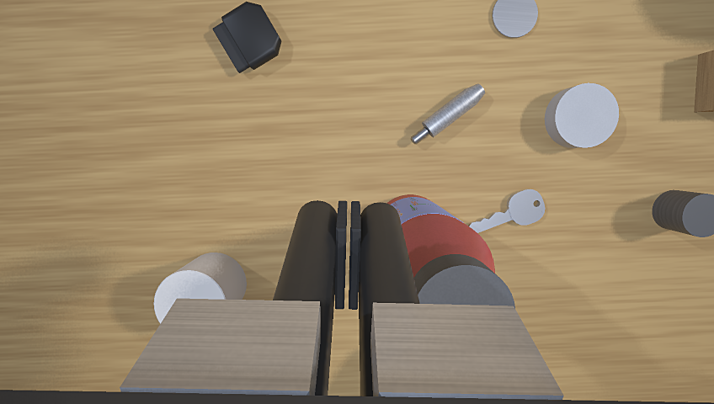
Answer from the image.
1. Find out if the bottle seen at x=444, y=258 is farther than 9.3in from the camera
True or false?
false
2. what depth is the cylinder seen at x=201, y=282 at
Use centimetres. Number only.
21.3
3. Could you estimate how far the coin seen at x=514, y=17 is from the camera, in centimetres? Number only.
23.1
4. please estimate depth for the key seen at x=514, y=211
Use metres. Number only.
0.243
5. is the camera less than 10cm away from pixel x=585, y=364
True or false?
false
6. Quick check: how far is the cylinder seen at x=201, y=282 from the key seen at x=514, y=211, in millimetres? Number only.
182
